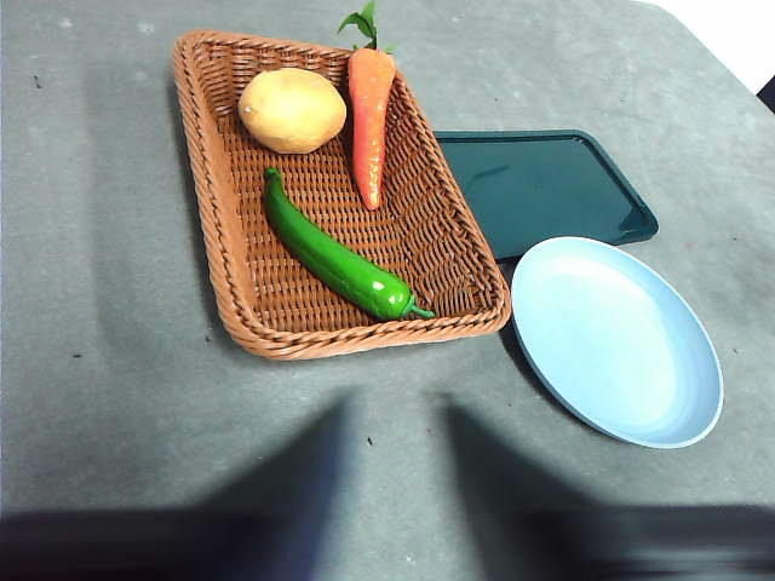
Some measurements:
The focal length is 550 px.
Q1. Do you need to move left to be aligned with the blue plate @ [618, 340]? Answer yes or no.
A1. no

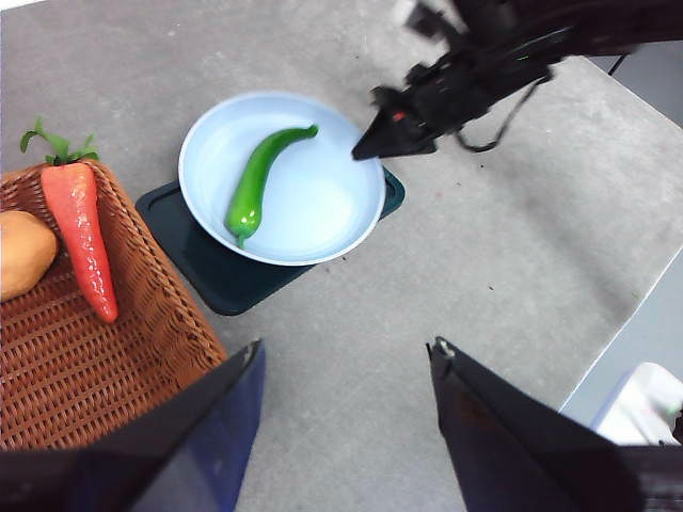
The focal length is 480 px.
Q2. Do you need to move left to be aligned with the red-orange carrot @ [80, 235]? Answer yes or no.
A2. yes

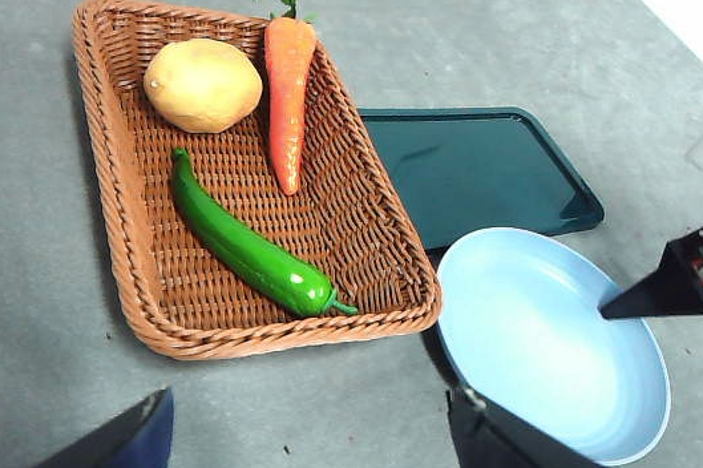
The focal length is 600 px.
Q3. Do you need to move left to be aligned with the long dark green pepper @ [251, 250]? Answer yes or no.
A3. yes

